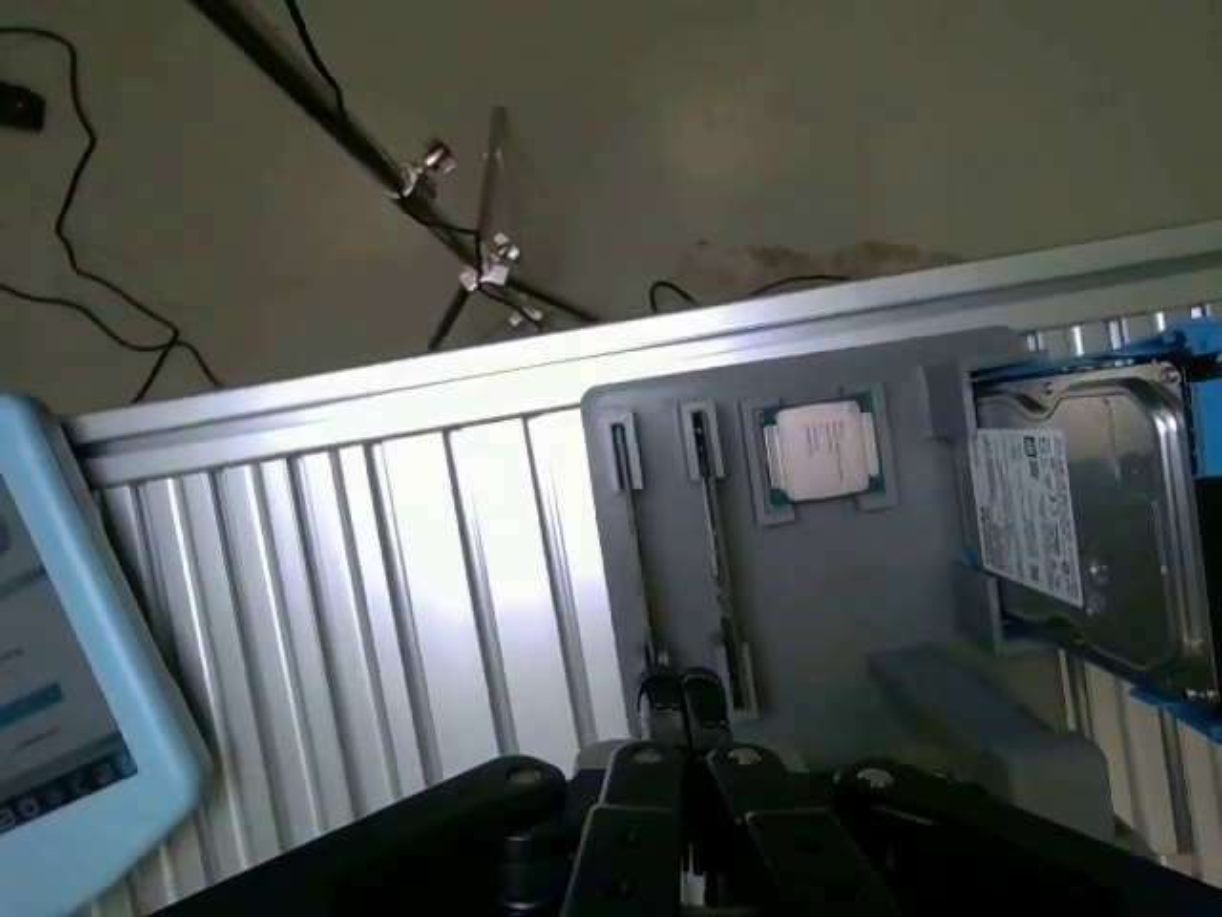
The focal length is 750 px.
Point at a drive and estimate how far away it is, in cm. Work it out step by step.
Pixel: (1070, 518)
Endpoints: (1074, 371), (1103, 661)
Apparent size = sqrt((1103 - 1074)^2 + (661 - 371)^2) = 291 px
Actual size: about 9.7 cm
Distance from the camera = focal length * actual size / apparent size = 750 * 9.7 / 291 = 25.0 cm
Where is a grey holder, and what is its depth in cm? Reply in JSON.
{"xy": [841, 619], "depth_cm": 35.0}
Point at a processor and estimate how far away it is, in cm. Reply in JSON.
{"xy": [821, 457], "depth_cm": 33.5}
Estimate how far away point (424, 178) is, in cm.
54.0
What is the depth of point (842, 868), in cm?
7.7
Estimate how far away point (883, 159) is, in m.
1.223
